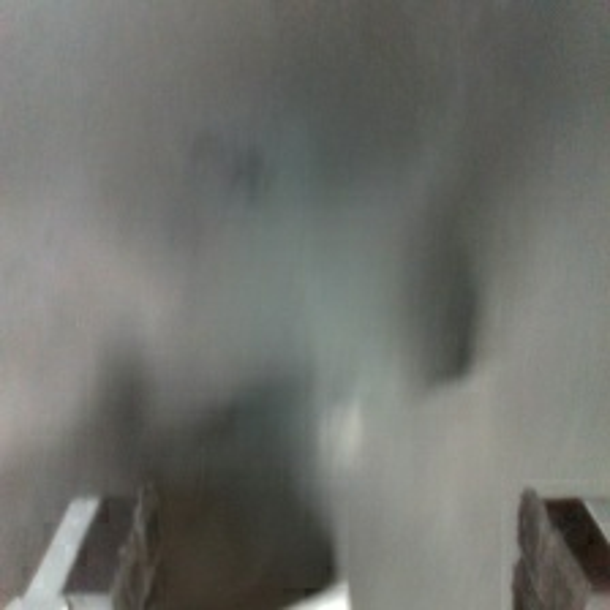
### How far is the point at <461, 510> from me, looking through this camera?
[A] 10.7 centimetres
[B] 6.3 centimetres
[A]

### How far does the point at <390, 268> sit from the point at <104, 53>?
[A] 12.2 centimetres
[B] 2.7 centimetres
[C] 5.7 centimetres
[C]

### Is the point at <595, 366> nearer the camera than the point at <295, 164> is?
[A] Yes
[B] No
[B]

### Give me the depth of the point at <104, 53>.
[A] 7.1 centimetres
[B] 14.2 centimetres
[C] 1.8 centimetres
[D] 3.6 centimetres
[A]

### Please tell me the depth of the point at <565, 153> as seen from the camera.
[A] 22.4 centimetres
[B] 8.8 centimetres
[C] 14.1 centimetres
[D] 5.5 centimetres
[B]

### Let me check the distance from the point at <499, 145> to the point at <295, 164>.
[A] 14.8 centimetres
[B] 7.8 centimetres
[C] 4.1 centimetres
[C]

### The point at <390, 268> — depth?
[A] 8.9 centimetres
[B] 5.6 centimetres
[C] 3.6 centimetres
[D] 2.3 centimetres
[A]

